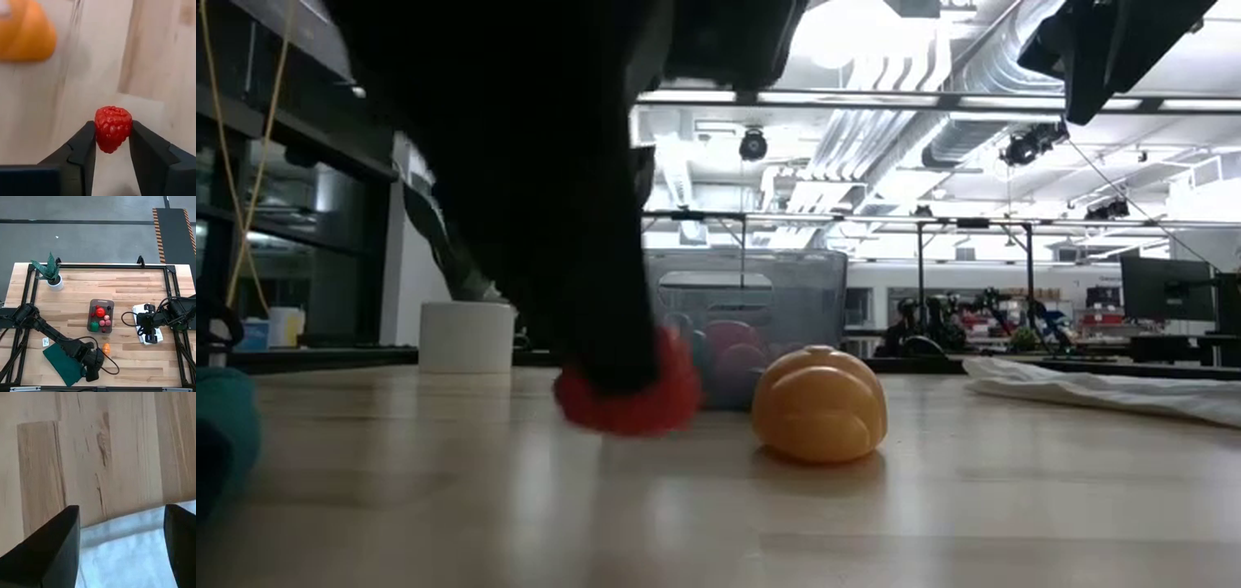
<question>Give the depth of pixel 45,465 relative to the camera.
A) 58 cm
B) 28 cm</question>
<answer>B) 28 cm</answer>
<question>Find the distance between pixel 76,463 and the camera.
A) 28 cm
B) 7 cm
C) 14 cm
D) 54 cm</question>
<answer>A) 28 cm</answer>
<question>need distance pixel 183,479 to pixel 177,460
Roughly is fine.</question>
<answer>2 cm</answer>
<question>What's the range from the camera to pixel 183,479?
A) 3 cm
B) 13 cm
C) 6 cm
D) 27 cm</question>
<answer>D) 27 cm</answer>
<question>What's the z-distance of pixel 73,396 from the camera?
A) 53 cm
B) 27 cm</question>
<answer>B) 27 cm</answer>
